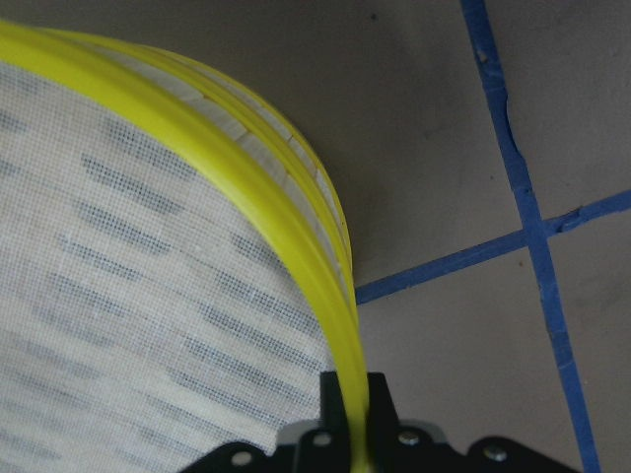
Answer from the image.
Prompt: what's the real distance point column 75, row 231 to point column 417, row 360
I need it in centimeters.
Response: Approx. 19.1 centimeters.

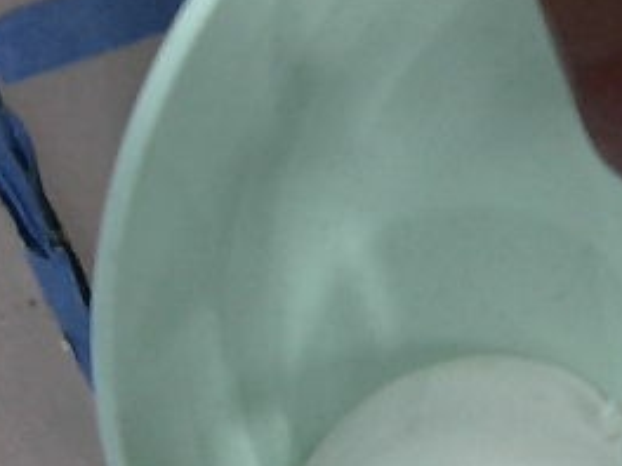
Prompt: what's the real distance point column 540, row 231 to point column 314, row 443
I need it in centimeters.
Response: Approx. 4.8 centimeters.

